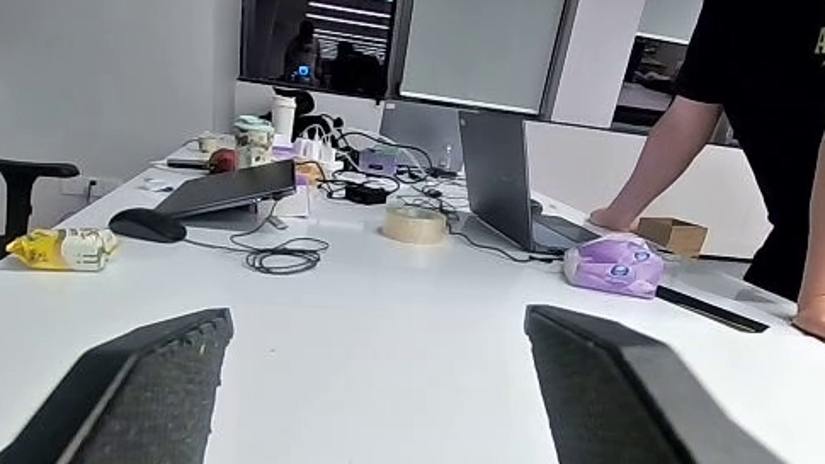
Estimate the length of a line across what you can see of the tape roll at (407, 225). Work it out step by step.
Actual size: about 11.1 cm
Opposite edges: (384, 220), (446, 231)
Size in pixels = sqrt((446 - 384)^2 + (231 - 220)^2) = 63 px
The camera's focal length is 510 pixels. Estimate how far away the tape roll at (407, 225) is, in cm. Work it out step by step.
Depth = focal length * actual size / size in pixels = 510 * 11.1 / 63 = 89.9 cm
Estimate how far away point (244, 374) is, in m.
0.426
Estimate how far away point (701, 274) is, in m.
0.937
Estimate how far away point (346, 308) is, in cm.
58.4
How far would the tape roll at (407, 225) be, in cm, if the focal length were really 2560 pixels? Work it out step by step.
Depth = focal length * actual size / size in pixels = 2560 * 11.1 / 63 = 451.0 cm
